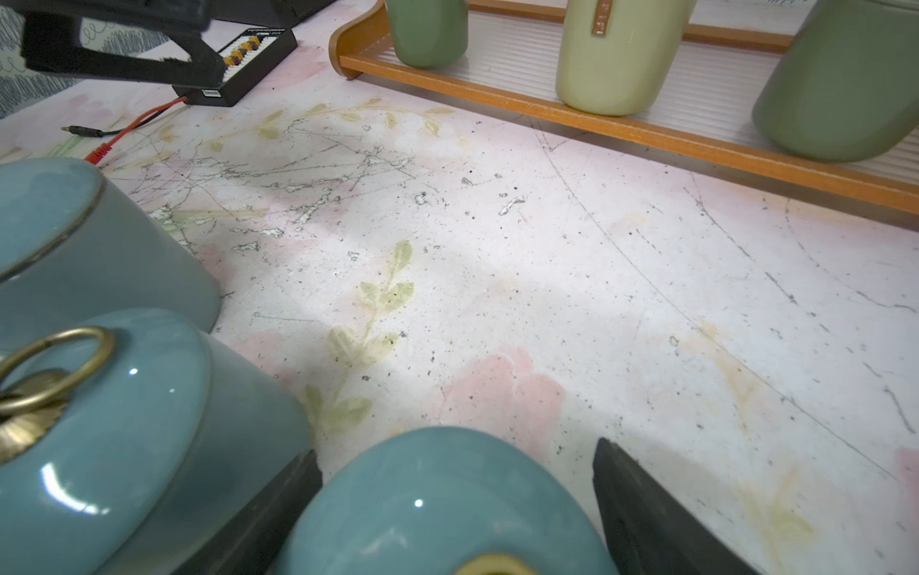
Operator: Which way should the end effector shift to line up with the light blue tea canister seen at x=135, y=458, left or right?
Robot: left
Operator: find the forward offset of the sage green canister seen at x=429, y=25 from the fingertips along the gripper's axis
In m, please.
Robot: 0.279
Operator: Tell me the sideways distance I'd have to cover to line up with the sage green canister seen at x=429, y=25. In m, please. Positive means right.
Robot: -0.025
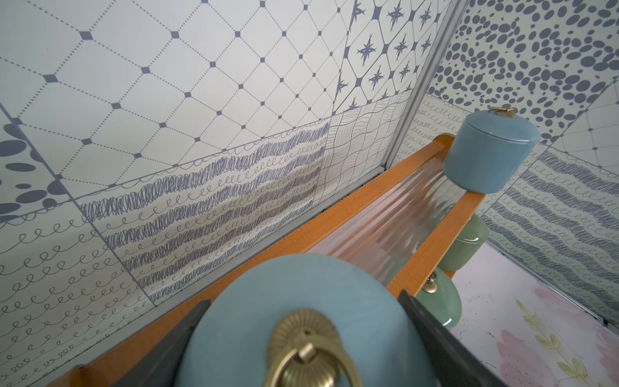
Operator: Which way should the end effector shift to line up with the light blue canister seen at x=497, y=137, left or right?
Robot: right
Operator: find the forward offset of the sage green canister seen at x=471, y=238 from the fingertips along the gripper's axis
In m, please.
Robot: 0.184
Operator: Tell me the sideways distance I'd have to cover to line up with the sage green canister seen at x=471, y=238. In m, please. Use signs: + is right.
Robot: 0.238
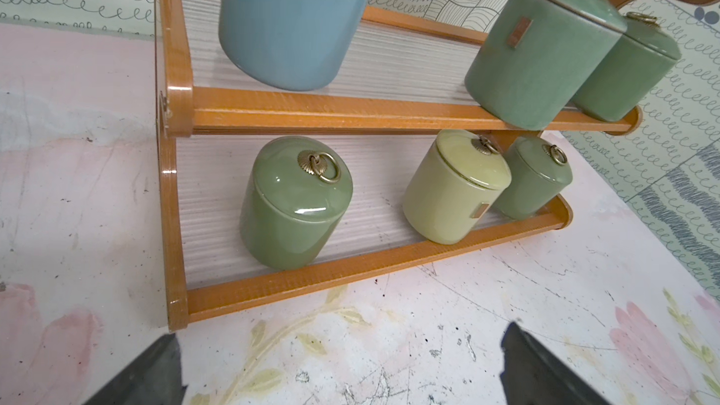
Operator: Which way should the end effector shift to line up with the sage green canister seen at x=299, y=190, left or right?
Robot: left
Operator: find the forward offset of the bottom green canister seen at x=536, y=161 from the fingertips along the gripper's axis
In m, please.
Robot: 0.278
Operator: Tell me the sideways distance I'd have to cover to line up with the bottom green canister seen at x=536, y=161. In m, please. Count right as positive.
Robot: 0.219
